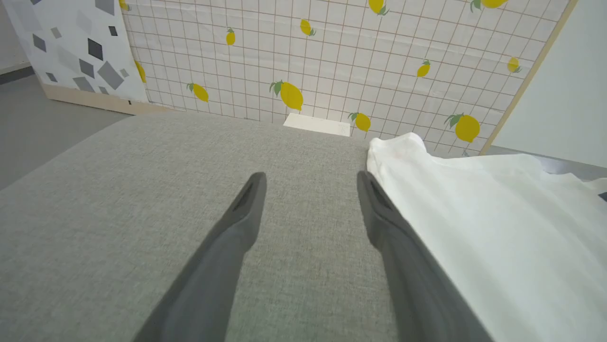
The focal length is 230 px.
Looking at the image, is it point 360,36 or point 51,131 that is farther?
point 51,131

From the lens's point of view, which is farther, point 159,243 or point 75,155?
point 75,155

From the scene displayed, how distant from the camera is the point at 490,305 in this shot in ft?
0.45

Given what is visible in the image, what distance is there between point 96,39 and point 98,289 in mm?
1056

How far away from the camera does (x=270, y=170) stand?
23.4cm

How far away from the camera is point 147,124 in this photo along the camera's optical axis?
12.05 inches

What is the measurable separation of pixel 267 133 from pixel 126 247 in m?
0.19

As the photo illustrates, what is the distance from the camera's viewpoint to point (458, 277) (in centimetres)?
15.1

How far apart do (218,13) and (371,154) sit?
0.70 meters

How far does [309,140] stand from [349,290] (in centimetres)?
18.7

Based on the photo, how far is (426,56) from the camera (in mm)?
663

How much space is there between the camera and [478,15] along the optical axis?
1.918 ft

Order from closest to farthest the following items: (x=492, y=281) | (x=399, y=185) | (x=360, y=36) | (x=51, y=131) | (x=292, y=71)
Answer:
(x=492, y=281), (x=399, y=185), (x=360, y=36), (x=292, y=71), (x=51, y=131)

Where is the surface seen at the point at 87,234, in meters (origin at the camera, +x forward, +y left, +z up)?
(0.159, 0.153, -0.052)

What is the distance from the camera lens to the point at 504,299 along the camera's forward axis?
0.14 meters

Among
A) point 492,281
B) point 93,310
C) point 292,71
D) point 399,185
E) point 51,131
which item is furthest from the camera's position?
point 51,131

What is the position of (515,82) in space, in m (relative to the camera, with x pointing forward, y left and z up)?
(0.653, -0.624, 0.232)

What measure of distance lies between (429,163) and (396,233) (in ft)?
0.63

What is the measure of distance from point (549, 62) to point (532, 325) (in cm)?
103.1

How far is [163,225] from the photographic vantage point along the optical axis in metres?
0.17

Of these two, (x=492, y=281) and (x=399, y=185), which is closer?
(x=492, y=281)

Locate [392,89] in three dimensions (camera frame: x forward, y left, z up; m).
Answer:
(0.735, -0.286, 0.230)

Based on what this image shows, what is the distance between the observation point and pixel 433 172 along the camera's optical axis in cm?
24.6
